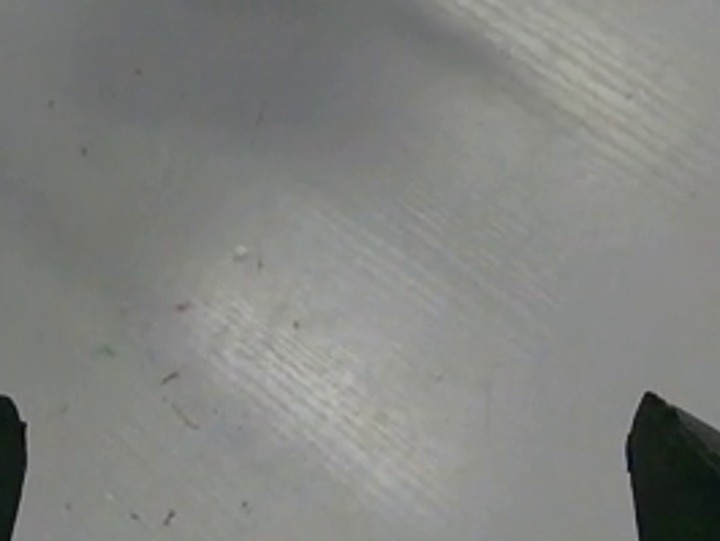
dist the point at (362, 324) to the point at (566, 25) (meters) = 0.119
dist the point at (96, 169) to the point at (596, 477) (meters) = 0.223
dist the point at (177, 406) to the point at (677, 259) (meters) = 0.188
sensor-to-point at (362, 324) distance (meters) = 0.369
